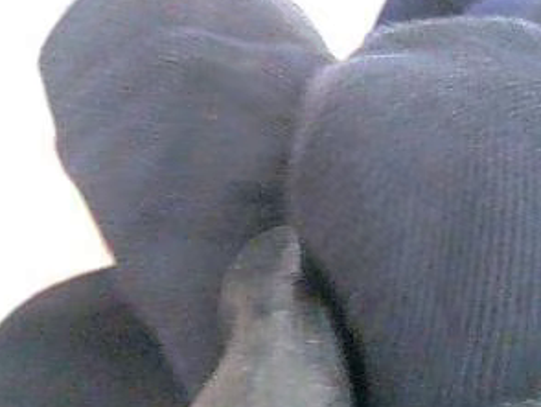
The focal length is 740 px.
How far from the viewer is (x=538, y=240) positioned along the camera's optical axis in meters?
0.06

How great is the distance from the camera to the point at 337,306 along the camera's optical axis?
65mm

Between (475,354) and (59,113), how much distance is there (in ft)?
0.30

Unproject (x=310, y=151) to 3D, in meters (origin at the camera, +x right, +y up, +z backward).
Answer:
(0.004, 0.005, -0.075)

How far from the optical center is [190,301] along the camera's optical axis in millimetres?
99

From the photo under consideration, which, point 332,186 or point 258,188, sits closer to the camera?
point 332,186

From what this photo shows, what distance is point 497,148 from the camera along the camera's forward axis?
6.5 cm

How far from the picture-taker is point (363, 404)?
61mm

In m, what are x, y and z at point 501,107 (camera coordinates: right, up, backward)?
(0.022, 0.009, -0.069)

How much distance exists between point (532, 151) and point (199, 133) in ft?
0.19

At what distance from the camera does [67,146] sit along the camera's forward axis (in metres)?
0.12

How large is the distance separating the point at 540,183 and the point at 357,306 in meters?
0.02

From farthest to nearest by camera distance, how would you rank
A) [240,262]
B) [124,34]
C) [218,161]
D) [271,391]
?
[124,34] → [218,161] → [240,262] → [271,391]

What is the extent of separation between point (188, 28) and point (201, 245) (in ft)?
0.14

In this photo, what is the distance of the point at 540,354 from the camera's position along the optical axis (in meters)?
0.06

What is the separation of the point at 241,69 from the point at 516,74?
52 millimetres

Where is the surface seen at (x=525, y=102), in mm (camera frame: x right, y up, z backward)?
(24, 10, -69)

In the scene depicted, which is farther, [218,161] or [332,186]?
[218,161]

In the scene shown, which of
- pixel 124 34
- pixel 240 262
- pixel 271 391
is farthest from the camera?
pixel 124 34

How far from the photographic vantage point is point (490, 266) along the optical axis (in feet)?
0.20

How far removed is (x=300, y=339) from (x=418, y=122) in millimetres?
23

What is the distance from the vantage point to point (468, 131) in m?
0.07

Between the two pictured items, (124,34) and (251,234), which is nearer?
(251,234)
